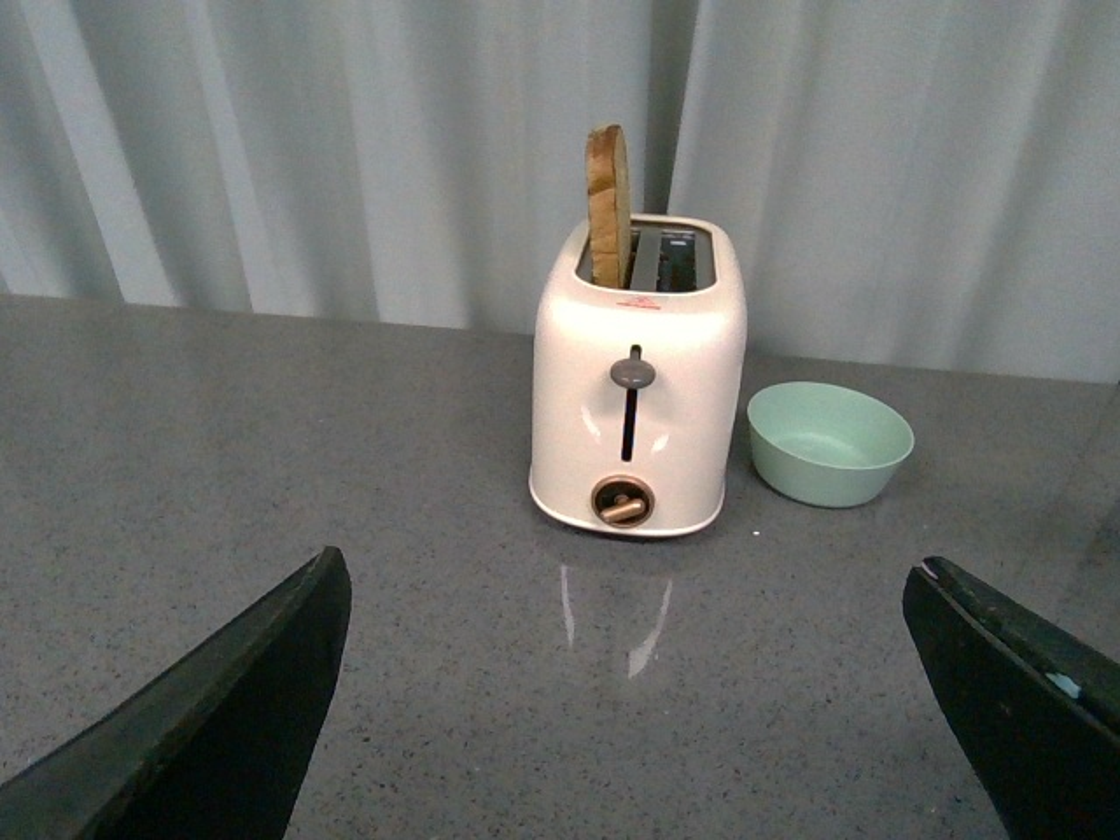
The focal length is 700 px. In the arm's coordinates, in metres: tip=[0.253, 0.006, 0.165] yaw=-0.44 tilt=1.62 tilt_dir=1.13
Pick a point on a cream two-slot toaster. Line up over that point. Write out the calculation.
Cream two-slot toaster: at (636, 363)
Where the gripper would land: below the picture
Gap right in the picture ≈ 0.036 m
Gap up in the picture ≈ 0.262 m
Picture right, in the arm's axes = (cos(yaw), sin(yaw)) = (cos(-0.44), sin(-0.44)) = (0.905, -0.426)
Picture up, in the arm's axes = (-sin(yaw), cos(yaw)) = (0.426, 0.905)
Move = gap right × picture right + gap up × picture up = 0.036 × (0.905, -0.426) + 0.262 × (0.426, 0.905) = (0.144, 0.222) m
Goal = tip + move = (0.253, 0.006) + (0.144, 0.222) = (0.397, 0.228) m
Distance to move = √(0.144² + 0.222²) = 0.265 m
Lined up before the move (within 0.02 m)? 0.265 ≥ 0.02, so no
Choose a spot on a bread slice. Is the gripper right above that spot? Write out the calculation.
Bread slice: at (608, 175)
Where the gripper would land: below the picture
Gap right in the picture ≈ 0.023 m
Gap up in the picture ≈ 0.353 m
Picture right, in the arm's axes = (cos(yaw), sin(yaw)) = (cos(-0.44), sin(-0.44)) = (0.905, -0.426)
Picture up, in the arm's axes = (-sin(yaw), cos(yaw)) = (0.426, 0.905)
Move = gap right × picture right + gap up × picture up = 0.023 × (0.905, -0.426) + 0.353 × (0.426, 0.905) = (0.171, 0.310) m
Goal = tip + move = (0.253, 0.006) + (0.171, 0.310) = (0.424, 0.316) m
Distance to move = √(0.171² + 0.310²) = 0.354 m
Lined up (within 0.02 m)? 0.354 ≥ 0.02, so no
